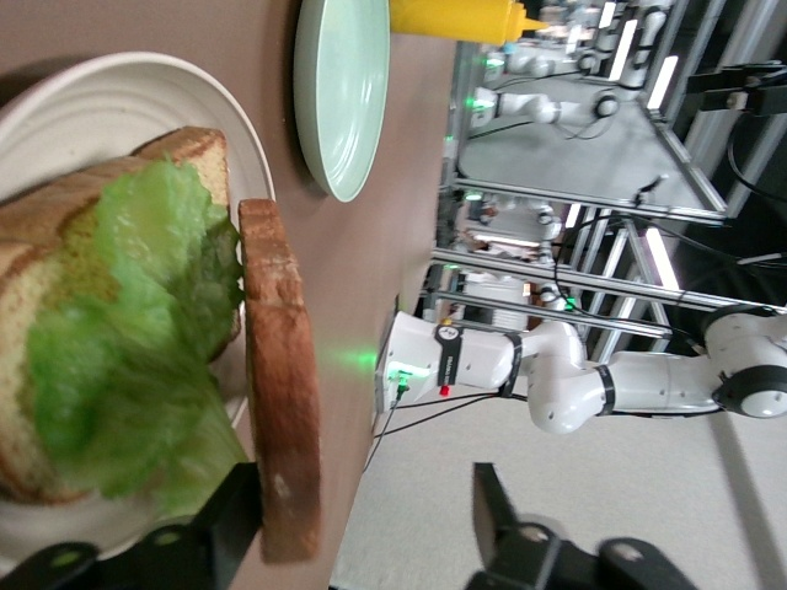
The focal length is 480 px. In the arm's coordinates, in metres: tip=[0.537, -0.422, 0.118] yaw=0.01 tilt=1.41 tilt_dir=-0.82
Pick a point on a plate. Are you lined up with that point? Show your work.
Plate: pixel (342, 39)
Where the gripper would land, going straight down: (166, 434)
Gap right in the picture ≈ 0.360 m
Gap up in the picture ≈ -0.016 m, ignoring height (the point only appears above the landing spot because of the viewpoint)
Picture right, in the arm's axes = (cos(yaw), sin(yaw)) = (cos(0.01), sin(0.01)) = (1.000, 0.010)
Picture up, in the arm's axes = (-sin(yaw), cos(yaw)) = (-0.010, 1.000)
Move = gap right × picture right + gap up × picture up = 0.360 × (1.000, 0.010) + (-0.016) × (-0.010, 1.000) = (0.360, -0.012) m
New position = tip + move = (0.537, -0.422) + (0.360, -0.012) = (0.897, -0.434) m
Distance to move = √(0.360² + (-0.012)²) = 0.360 m
Lined up (within 0.02 m)? 0.360 ≥ 0.02, so no
